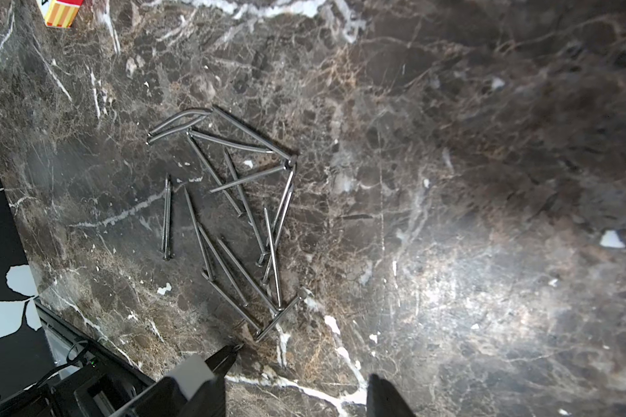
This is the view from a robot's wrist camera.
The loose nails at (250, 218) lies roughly 13.0 cm from the fingertips.
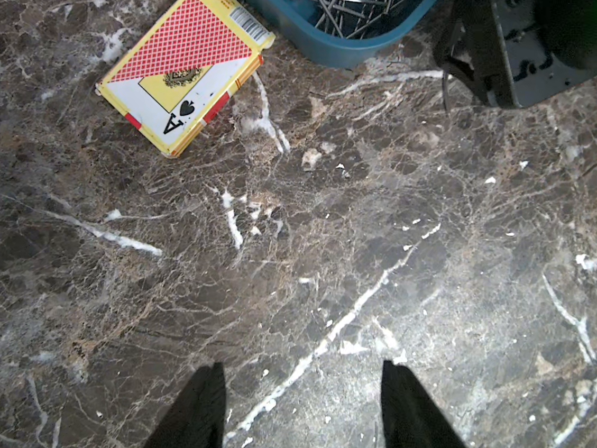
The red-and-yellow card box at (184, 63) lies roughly 21.0 cm from the fingertips.
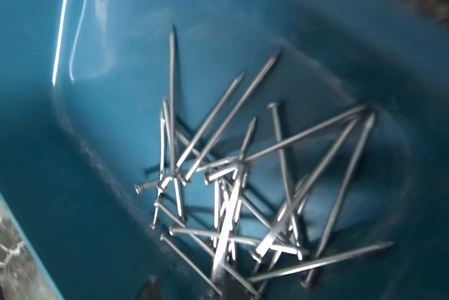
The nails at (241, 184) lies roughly 5.4 cm from the fingertips.
